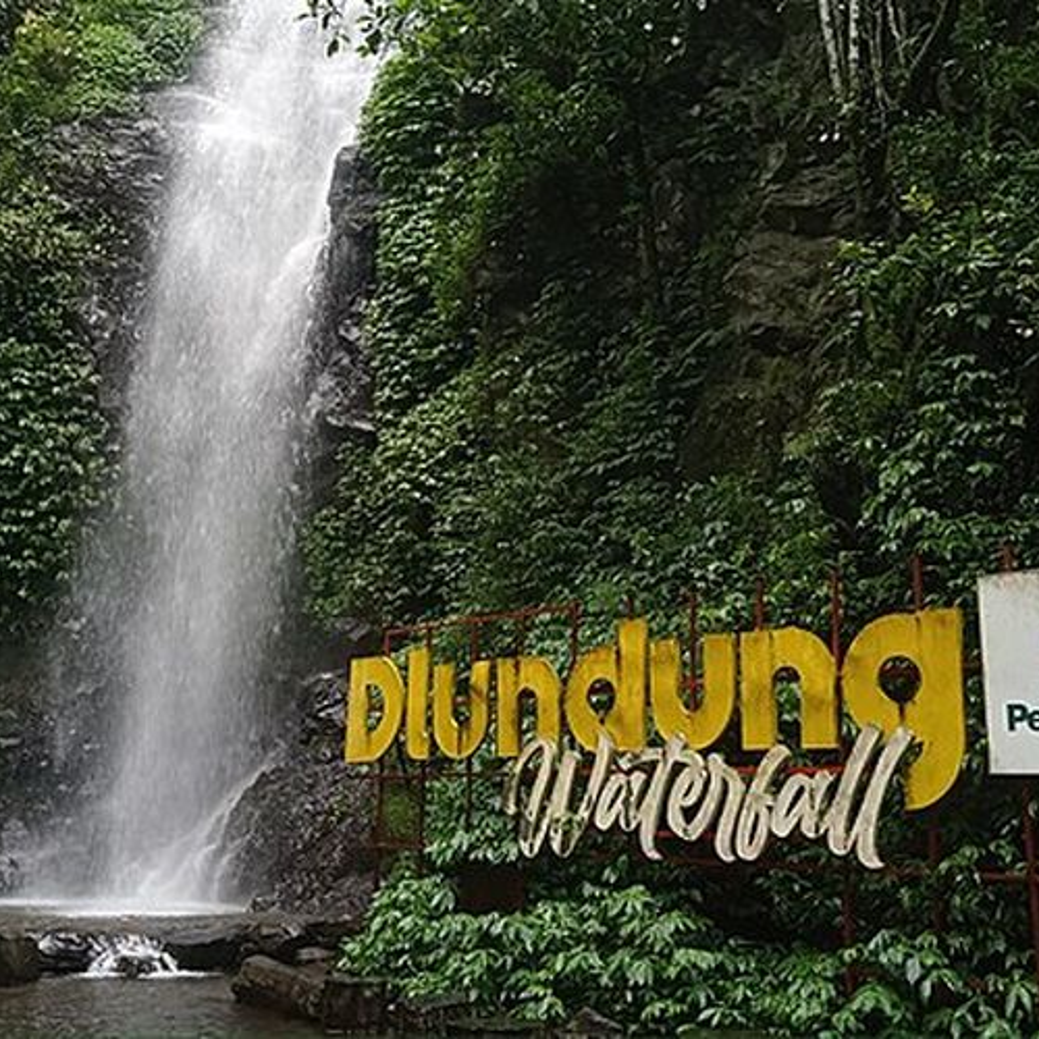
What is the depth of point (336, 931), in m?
9.25
